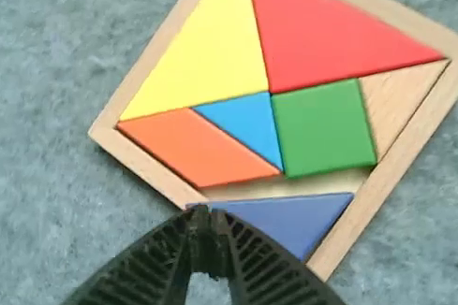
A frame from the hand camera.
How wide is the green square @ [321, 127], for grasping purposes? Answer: About 3.5 cm.
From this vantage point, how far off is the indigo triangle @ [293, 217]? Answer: About 16.7 cm.
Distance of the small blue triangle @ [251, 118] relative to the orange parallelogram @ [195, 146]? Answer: About 2.6 cm.
